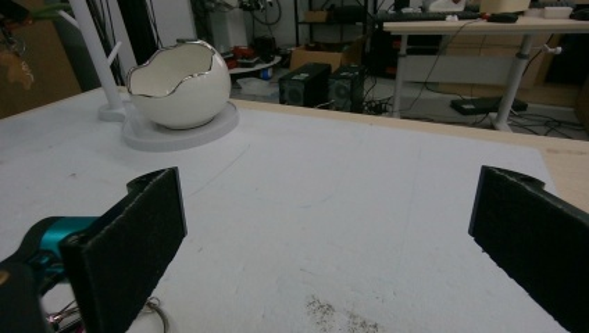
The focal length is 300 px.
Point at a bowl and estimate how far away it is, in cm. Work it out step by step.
Pixel: (178, 86)
Edges: (132, 101), (228, 73)
Size in pixels = √((228 - 132)² + (101 - 73)²) = 100 px
Real size ≈ 12.6 cm
Distance = focal length · real size / size in pixels = 300 · 12.6 / 100 = 37.8 cm
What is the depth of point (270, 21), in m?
3.079
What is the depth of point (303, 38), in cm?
306.2
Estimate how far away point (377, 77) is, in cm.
267.5
